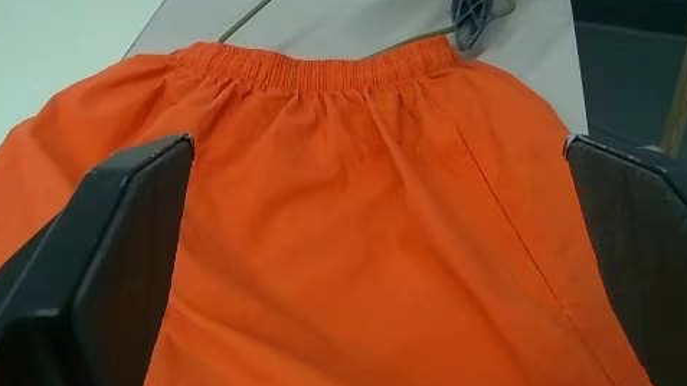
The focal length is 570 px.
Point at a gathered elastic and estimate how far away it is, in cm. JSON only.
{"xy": [258, 66], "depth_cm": 42.4}
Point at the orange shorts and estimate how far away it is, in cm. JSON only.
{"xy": [386, 275], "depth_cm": 29.4}
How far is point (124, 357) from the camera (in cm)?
7.2
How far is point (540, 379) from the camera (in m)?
0.24
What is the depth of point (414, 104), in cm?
36.9
